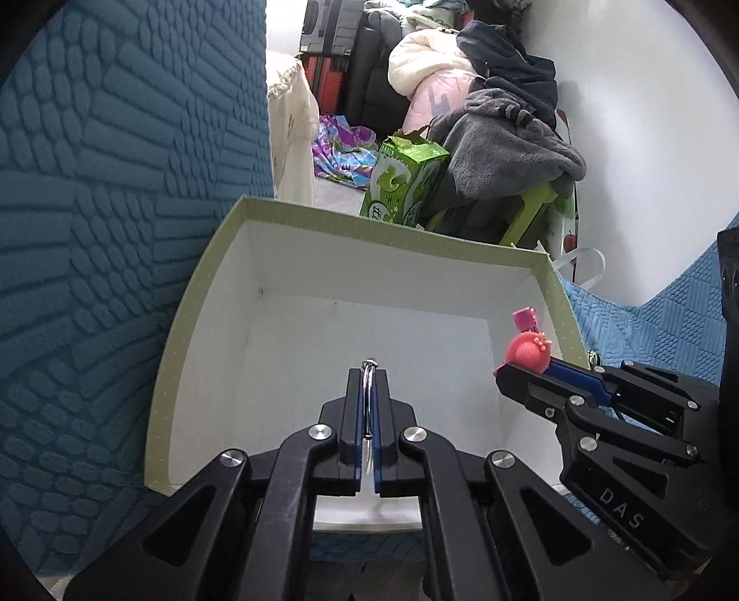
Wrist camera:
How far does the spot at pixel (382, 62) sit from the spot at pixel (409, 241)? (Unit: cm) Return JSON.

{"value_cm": 124}

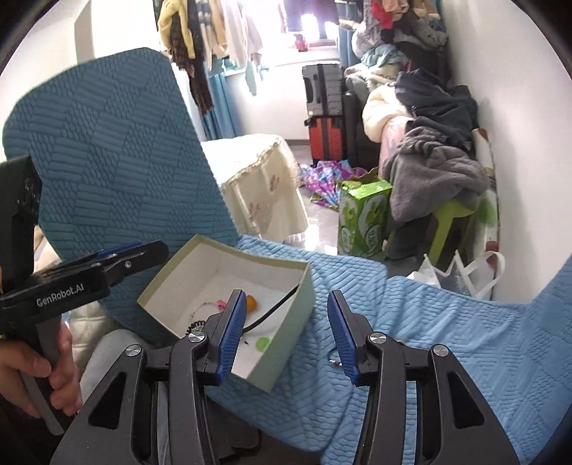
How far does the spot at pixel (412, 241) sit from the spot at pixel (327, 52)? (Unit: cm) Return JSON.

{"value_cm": 169}

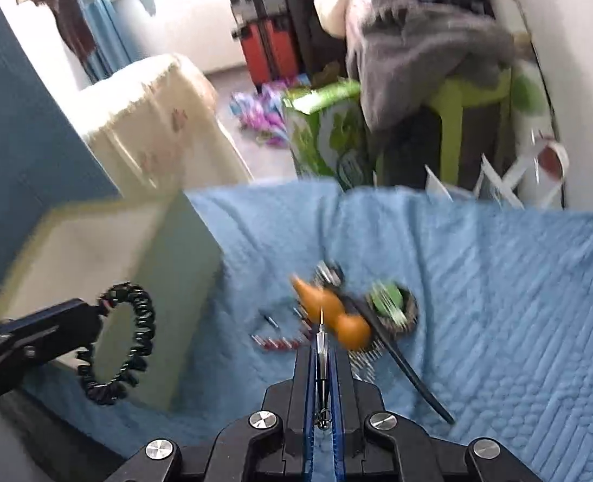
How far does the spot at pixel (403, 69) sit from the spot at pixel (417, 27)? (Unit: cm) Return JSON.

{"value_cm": 10}

